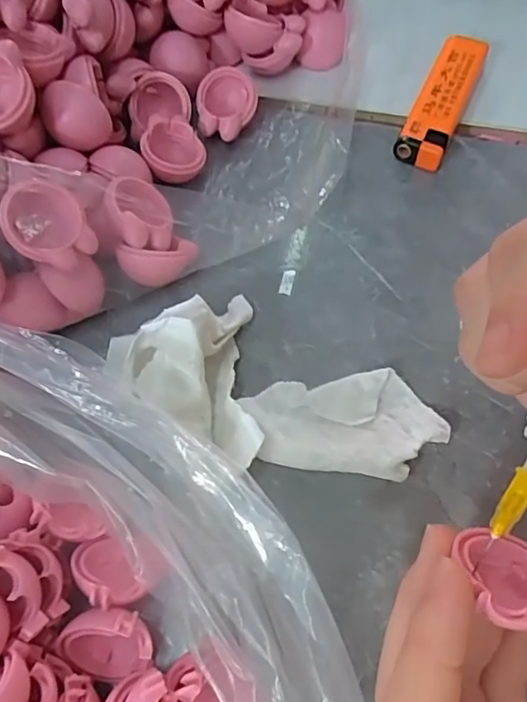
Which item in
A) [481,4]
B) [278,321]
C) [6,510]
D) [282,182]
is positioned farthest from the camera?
[481,4]

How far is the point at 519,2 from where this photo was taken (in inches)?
12.59

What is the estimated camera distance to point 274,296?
0.24 meters

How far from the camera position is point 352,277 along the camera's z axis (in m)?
0.25

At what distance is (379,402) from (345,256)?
0.07 m

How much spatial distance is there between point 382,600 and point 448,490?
0.157ft

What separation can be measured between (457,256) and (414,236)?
0.02 m

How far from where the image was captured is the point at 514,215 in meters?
0.26

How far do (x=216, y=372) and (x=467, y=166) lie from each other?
0.16m

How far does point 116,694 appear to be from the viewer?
6.21 inches

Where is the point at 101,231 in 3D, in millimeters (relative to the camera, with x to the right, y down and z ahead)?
(-69, -50, 243)

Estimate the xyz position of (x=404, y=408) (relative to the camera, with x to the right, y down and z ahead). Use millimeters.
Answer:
(55, 23, 216)

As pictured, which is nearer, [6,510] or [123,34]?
[6,510]

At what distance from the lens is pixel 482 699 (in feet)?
0.48

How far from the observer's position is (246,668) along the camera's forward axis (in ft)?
0.49

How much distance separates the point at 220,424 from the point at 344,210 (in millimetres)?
120

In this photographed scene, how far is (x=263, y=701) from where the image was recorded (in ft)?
0.49

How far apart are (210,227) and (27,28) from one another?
10.7 centimetres

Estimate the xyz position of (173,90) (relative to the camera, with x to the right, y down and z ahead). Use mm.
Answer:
(-43, -125, 279)

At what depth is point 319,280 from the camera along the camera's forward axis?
0.25 meters

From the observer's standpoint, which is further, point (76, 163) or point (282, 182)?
point (282, 182)

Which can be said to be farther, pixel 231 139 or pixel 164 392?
pixel 231 139

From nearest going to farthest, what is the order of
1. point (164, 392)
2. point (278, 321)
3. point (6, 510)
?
point (6, 510) < point (164, 392) < point (278, 321)
